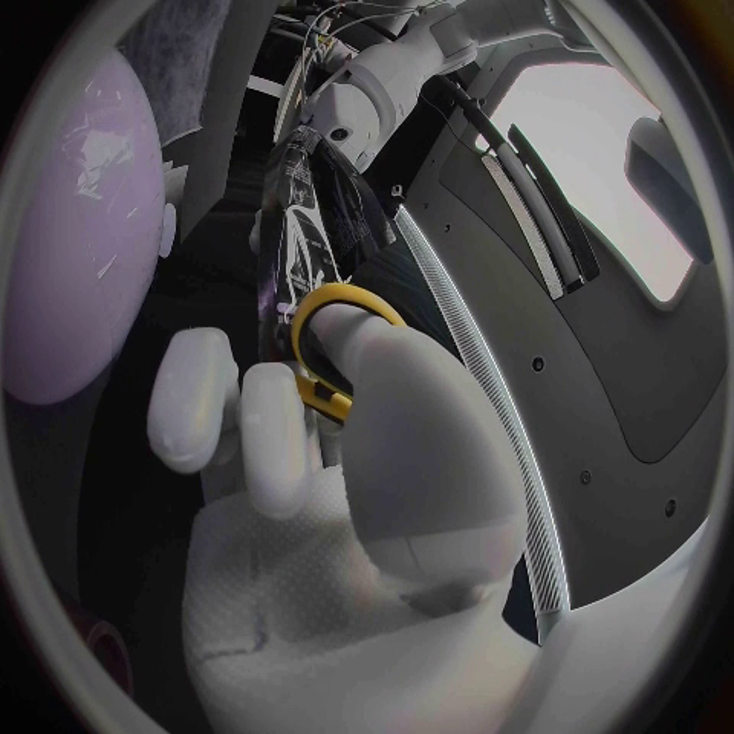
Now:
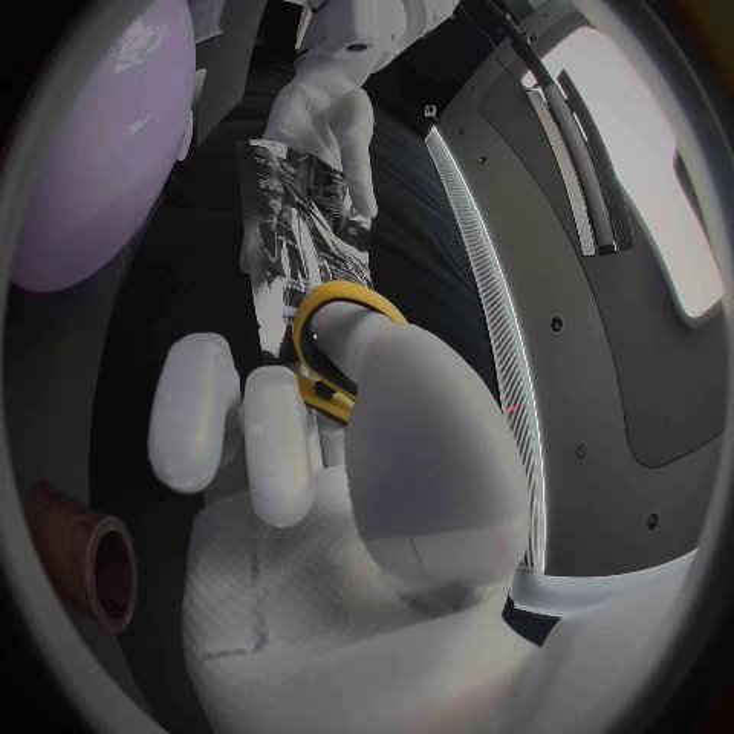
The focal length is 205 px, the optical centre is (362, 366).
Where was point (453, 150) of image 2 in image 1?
[419, 223]
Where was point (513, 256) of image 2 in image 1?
[486, 310]
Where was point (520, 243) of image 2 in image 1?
[492, 296]
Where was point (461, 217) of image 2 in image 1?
[433, 285]
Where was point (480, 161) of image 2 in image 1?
[446, 229]
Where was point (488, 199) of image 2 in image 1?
[456, 262]
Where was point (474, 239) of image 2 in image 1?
[448, 303]
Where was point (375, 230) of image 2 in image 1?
hidden
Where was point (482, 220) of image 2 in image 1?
[453, 284]
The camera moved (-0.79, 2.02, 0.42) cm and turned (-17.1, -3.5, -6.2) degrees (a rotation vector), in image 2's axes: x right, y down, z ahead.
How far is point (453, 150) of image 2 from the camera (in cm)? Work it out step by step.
Match in image 1: (419, 223)
Lens distortion: too large to triangulate
Estimated depth ~ 156.4 cm
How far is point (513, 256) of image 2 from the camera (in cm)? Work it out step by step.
Match in image 1: (486, 310)
Lens distortion: too large to triangulate
Estimated depth ~ 115.8 cm
